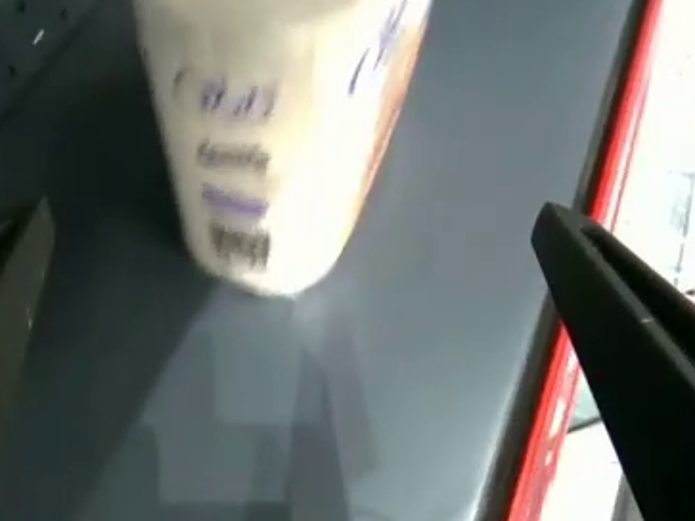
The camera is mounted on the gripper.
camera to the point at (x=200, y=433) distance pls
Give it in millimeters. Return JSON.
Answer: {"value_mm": 241}
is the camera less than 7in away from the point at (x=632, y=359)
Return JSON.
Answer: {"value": true}
